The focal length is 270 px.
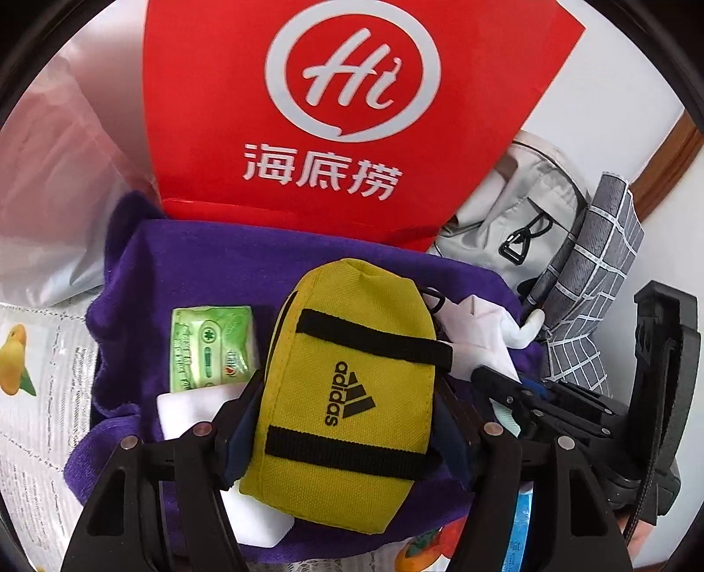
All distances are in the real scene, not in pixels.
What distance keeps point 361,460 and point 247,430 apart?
0.135 ft

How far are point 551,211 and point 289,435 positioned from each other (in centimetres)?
27.5

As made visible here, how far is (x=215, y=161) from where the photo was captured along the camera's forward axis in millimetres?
131

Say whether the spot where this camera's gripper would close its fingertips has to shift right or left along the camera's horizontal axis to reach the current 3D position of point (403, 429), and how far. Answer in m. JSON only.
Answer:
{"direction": "right", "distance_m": 0.021}

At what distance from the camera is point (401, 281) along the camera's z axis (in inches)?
4.68

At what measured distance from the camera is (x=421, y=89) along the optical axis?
0.336 ft

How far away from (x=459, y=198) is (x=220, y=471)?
20.9 centimetres

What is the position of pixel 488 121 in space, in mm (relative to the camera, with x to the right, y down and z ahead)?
(84, -111, 118)

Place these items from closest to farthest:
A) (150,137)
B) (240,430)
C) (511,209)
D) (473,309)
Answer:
1. (240,430)
2. (150,137)
3. (473,309)
4. (511,209)

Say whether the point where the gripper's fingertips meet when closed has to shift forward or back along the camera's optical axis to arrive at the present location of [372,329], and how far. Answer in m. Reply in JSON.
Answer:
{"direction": "back", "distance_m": 0.023}

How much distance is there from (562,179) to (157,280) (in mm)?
346

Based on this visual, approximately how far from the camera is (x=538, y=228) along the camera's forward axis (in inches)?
8.37

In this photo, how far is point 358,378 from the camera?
9.7 centimetres

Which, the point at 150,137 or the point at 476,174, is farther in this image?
the point at 476,174

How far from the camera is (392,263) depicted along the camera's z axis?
0.215 meters

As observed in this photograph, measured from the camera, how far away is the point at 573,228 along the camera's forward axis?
0.636 ft

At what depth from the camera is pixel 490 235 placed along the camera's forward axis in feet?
0.760

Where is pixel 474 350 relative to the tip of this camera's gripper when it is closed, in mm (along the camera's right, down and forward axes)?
(90, -3, 46)

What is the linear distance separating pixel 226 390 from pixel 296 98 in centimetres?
14.8

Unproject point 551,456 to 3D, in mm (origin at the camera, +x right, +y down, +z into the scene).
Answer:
(66, 48, 58)

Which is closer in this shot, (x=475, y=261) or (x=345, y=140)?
(x=345, y=140)

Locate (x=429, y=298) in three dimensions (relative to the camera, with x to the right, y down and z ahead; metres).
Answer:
(0.064, -0.006, 0.206)

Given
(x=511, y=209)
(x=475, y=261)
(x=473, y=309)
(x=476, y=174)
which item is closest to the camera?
(x=476, y=174)

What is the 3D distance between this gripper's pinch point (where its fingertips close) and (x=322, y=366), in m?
0.037

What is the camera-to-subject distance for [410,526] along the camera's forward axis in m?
0.120

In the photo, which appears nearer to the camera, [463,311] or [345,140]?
[345,140]

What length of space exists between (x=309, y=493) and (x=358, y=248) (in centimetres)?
16.8
